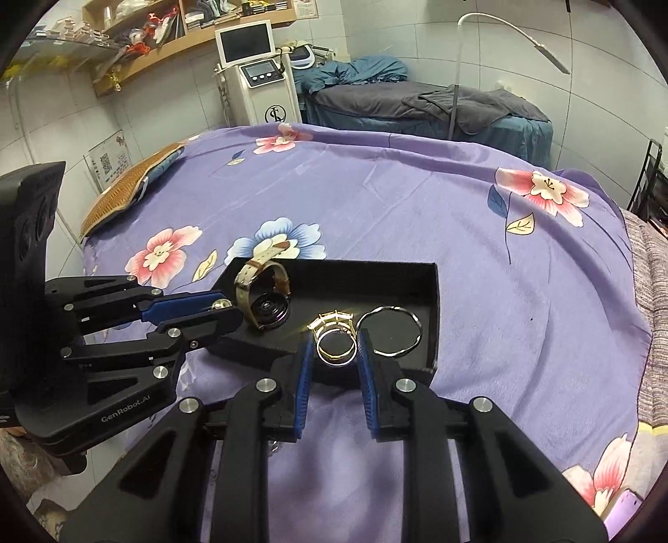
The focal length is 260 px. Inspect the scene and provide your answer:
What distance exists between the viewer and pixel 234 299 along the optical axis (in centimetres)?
25.1

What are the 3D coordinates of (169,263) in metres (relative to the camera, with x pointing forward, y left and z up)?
(0.326, 0.243, 0.011)

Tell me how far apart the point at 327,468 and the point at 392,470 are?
0.042 metres

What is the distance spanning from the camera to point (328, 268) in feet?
0.734

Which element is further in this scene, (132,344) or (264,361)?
(264,361)

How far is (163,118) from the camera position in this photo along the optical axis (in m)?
1.301

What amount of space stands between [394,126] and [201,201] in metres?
0.836

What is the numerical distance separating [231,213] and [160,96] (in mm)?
1742

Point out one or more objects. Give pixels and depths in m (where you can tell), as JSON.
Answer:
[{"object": "screen", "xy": [259, 70], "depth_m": 1.089}, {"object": "thin silver bangle", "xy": [392, 330]}, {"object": "black tray", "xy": [434, 293], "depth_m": 0.181}, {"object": "bedspread", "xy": [418, 208], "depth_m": 0.320}, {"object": "tan-strap watch", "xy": [258, 293], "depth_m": 0.263}, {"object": "massage bed", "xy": [418, 105], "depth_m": 0.747}]

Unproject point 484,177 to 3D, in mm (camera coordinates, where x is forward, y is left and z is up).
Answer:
(322, -230, 142)

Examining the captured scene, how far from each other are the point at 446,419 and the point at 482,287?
178mm

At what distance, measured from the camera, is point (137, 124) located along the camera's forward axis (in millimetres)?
1212

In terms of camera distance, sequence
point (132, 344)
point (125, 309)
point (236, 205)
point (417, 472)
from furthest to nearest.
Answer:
point (236, 205), point (125, 309), point (132, 344), point (417, 472)

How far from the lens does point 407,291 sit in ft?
0.712

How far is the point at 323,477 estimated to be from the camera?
126 millimetres

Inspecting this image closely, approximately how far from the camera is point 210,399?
182mm

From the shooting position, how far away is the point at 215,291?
0.517 feet

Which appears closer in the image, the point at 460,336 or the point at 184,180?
the point at 460,336
